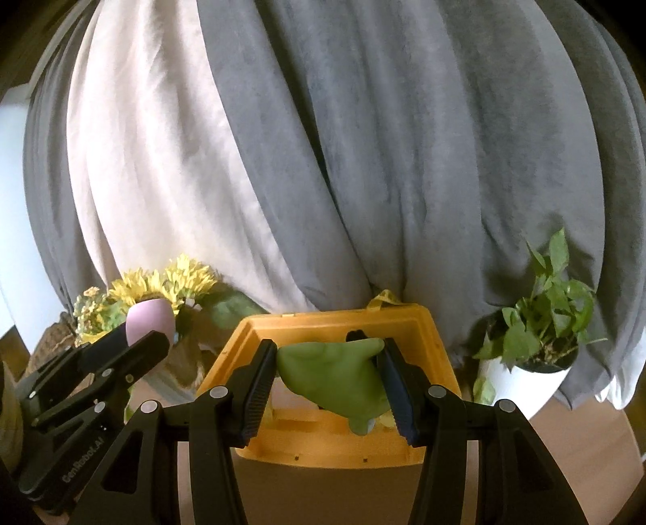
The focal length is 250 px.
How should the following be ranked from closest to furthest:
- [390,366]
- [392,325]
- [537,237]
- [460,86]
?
[390,366]
[460,86]
[537,237]
[392,325]

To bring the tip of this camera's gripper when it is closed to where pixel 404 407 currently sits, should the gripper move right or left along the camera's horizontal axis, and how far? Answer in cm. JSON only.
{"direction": "right", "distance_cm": 2.6}

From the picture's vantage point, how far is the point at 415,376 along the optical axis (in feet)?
0.281

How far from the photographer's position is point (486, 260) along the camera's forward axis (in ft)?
1.170

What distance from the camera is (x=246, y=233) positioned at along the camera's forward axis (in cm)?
39.1

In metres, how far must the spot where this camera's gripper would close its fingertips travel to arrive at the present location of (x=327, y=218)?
0.211

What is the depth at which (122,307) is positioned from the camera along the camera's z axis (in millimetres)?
250

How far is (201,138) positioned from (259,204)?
15.9 centimetres

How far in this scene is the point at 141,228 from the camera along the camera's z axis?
357mm

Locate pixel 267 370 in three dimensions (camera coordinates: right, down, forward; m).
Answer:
(-0.025, 0.039, 0.099)

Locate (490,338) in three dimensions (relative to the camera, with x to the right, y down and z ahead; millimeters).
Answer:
(195, 73, 245)

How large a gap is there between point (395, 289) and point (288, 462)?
30.3 centimetres

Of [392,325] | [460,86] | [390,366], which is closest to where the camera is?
[390,366]

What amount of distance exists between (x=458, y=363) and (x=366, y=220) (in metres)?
0.311

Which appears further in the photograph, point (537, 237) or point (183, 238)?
point (183, 238)

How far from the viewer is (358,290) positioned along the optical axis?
37.2 cm

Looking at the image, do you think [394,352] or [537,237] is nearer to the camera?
[394,352]

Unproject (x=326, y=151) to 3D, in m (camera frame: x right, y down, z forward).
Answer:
(-0.001, -0.157, 0.283)

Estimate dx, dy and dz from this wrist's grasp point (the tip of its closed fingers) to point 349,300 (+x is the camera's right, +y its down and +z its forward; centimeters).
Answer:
(3.2, -0.1, 25.1)

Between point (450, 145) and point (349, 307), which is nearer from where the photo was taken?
point (450, 145)

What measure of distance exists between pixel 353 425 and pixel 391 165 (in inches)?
11.92

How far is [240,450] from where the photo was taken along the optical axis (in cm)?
28.5

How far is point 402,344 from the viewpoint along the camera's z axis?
0.369 meters

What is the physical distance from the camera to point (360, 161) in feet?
0.917

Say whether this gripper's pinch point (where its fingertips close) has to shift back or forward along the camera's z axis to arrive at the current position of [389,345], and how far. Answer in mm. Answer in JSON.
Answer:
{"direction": "back", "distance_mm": 22}

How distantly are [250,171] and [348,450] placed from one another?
447 millimetres

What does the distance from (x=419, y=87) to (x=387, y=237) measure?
0.203m
